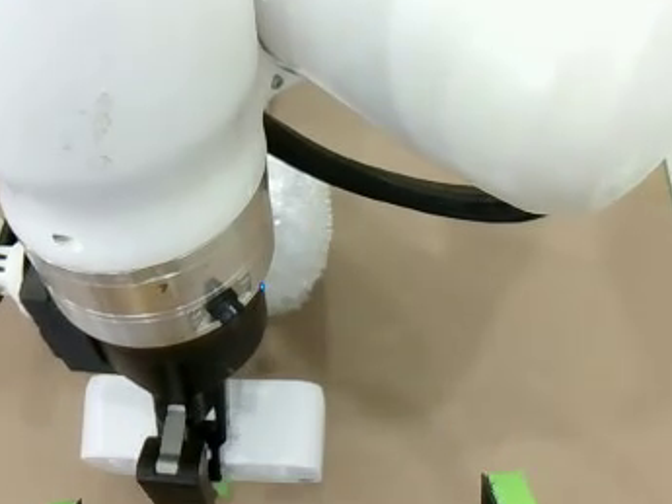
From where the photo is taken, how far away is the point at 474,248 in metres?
0.48

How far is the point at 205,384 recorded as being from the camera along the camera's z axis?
11.27 inches

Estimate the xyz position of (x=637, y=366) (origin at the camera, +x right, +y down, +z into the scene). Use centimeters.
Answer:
(20.6, 7.4, 44.9)

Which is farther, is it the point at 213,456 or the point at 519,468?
the point at 519,468

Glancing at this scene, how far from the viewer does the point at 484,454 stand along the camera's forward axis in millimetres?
425

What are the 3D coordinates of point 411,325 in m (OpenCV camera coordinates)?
(0.050, 0.048, 0.460)

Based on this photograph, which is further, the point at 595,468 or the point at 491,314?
the point at 491,314

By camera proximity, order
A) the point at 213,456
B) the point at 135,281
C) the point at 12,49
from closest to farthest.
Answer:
the point at 12,49
the point at 135,281
the point at 213,456

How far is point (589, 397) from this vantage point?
1.443ft

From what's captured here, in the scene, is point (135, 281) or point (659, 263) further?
point (659, 263)

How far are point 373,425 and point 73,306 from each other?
260 mm

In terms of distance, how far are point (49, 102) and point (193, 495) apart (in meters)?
0.20

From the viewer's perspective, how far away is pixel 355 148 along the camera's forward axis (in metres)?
0.52

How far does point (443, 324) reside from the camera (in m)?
0.46

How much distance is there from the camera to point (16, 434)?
1.403 ft

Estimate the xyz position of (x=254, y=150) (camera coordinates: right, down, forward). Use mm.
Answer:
(-24, -30, 206)

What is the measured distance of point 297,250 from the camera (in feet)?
1.31

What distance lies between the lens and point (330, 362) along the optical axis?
0.45 meters

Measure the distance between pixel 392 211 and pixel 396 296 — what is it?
0.06 meters

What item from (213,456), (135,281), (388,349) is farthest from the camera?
(388,349)

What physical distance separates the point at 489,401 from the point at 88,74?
359 millimetres

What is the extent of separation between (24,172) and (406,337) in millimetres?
330

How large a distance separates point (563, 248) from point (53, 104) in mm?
407
